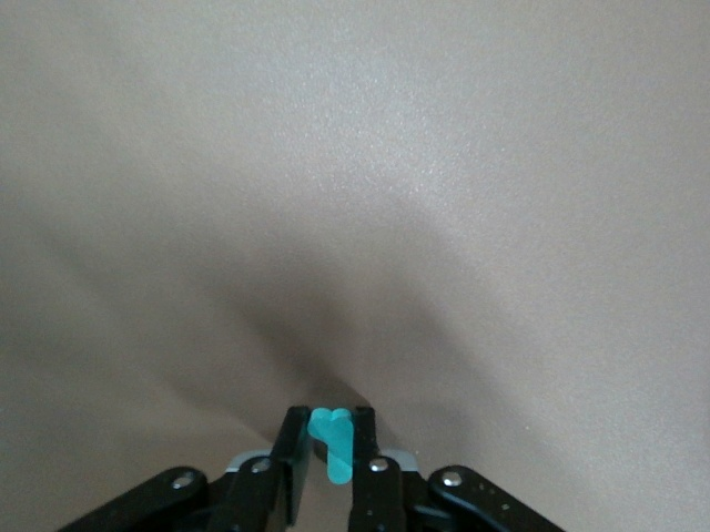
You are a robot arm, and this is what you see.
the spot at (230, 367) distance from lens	15.4 cm
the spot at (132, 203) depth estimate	14.5 cm
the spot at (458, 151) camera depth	14.4 cm
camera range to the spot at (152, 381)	15.4 cm
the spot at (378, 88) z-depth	14.1 cm
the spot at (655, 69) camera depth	14.1 cm
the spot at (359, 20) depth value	13.8 cm
